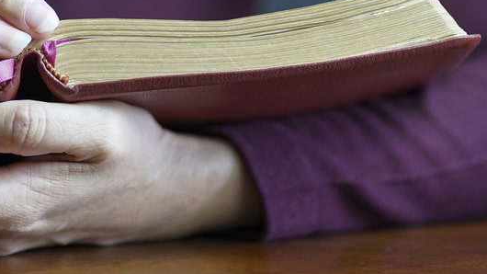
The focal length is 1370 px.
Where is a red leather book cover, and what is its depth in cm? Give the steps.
Pixel: (273, 84)
Opposite edges: (54, 96), (476, 44)
Span in the image = sqrt((476 - 54)^2 + (96 - 44)^2) = 425 px
Physical span: about 15.2 cm
Depth = focal length * physical span / span in the image = 1370 * 15.2 / 425 = 49.0 cm
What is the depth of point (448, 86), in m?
0.59
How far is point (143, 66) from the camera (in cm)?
46.1
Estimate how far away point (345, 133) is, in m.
0.56
